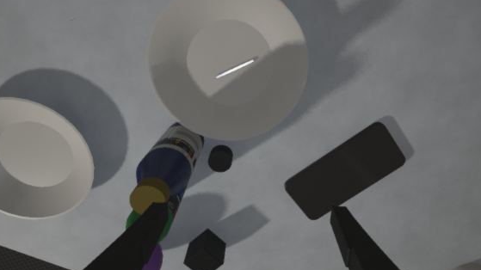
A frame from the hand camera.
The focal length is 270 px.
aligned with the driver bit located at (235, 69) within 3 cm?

nope

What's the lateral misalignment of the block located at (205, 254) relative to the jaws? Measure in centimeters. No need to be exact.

left by 7 cm

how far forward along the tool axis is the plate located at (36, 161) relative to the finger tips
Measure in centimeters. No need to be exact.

approximately 19 cm

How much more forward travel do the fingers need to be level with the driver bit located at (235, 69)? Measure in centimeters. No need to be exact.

approximately 20 cm

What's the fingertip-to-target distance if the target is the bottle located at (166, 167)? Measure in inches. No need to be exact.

approximately 5 in

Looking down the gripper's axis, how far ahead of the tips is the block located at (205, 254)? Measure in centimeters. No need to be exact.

approximately 17 cm

